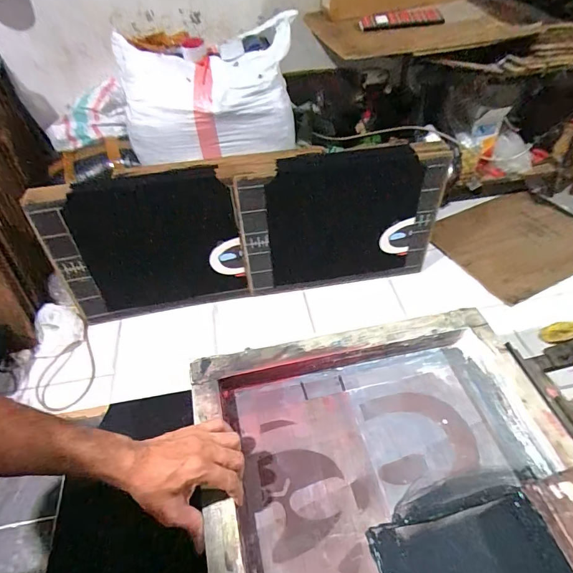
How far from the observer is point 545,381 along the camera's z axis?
65.6 centimetres

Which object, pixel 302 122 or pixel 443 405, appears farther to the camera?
pixel 302 122

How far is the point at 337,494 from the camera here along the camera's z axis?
496 millimetres

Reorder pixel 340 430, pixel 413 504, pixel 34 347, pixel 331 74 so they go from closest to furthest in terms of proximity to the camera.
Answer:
pixel 413 504 < pixel 340 430 < pixel 34 347 < pixel 331 74

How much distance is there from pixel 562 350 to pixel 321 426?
44.5 cm

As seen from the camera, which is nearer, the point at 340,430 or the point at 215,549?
the point at 215,549

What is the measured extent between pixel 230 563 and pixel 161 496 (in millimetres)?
103

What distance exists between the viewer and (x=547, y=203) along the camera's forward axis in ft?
7.19

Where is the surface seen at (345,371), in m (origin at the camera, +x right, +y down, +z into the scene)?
(0.093, 0.132, 0.610)

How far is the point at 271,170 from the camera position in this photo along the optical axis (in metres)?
1.40

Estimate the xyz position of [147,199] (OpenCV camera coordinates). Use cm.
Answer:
(-50.1, -31.4, 140.8)

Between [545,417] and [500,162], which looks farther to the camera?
[500,162]

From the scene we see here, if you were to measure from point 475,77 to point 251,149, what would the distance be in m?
1.00

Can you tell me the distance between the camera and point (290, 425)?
21.71 inches

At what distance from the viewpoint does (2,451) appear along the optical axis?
0.37 m

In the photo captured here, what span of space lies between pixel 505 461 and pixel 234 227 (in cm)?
122.2

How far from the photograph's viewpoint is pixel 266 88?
132.9cm

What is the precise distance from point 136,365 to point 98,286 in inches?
15.69

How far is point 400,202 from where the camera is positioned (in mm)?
1574

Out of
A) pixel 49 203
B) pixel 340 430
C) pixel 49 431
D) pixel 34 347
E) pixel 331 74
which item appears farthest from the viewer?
pixel 331 74

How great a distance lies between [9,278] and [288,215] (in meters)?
1.19

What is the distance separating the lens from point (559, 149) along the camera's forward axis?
2106mm

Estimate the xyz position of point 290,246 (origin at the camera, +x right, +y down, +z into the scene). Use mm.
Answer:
(17, -168, 1626)
